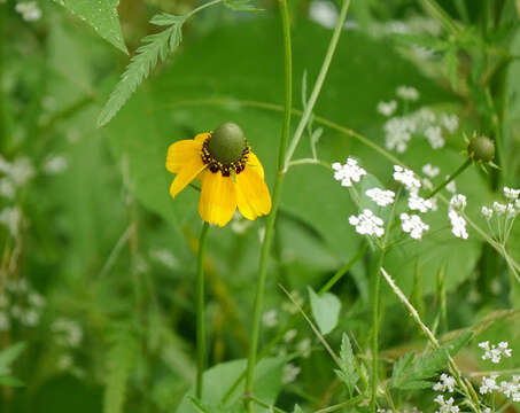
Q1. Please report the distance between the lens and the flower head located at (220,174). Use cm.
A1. It's roughly 32.4 cm from the lens.

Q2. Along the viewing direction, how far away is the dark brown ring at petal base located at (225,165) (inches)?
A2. 12.6 in, roughly.

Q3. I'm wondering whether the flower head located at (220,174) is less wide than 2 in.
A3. yes

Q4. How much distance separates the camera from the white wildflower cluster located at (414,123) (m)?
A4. 0.446 m from the camera.

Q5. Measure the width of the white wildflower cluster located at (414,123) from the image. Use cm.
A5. About 3.2 cm.

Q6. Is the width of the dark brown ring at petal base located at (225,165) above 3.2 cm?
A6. no

